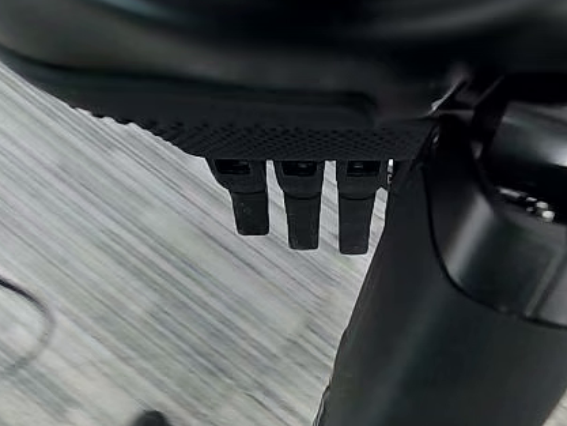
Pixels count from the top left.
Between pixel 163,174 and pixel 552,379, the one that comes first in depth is pixel 552,379.
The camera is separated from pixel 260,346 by 0.582 m.
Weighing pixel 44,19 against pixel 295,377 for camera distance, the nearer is pixel 44,19.
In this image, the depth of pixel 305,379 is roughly 0.567 m.
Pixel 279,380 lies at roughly 0.571 m from the camera.
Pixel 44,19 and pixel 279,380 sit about 0.576 m from each other.
